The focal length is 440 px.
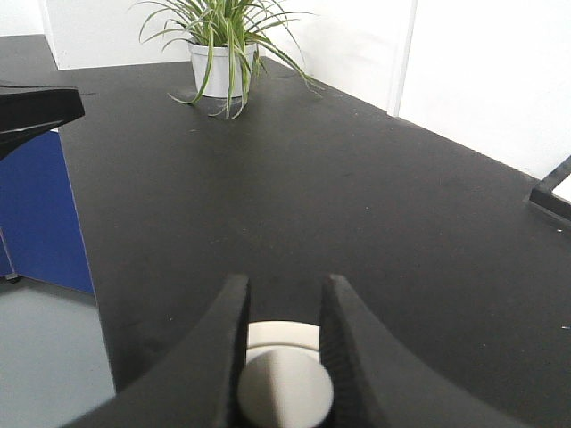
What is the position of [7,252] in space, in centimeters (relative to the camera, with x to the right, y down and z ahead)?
(-94.3, 18.8, 150.1)

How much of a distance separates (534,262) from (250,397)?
1.941 feet

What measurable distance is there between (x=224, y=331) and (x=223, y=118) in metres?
0.95

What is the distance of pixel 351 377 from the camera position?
7.9cm

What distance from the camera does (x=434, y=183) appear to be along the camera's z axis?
0.76m

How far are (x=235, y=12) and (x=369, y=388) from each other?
110.7 cm

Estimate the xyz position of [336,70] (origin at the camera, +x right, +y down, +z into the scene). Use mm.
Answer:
(146, -360, 1246)

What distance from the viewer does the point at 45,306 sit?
1543 mm

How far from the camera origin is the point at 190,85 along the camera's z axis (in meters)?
1.23

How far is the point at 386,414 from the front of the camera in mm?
66

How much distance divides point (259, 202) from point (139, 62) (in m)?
0.98

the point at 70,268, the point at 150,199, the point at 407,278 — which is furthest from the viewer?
the point at 70,268

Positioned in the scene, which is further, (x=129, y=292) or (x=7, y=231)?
(x=7, y=231)

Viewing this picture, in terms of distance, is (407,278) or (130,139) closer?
(407,278)

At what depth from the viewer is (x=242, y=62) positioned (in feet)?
3.44

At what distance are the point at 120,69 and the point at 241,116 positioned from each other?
1.859 ft

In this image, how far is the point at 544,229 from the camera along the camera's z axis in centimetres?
64.7

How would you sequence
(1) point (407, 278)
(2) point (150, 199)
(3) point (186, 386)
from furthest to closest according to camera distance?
(2) point (150, 199) > (1) point (407, 278) > (3) point (186, 386)

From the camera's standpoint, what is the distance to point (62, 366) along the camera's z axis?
4.336 ft

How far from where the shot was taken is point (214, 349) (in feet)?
0.27

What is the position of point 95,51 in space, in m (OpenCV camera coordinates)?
(-0.584, -0.450, 1.358)

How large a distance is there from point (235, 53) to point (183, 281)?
27.24 inches

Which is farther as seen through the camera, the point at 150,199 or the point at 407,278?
the point at 150,199
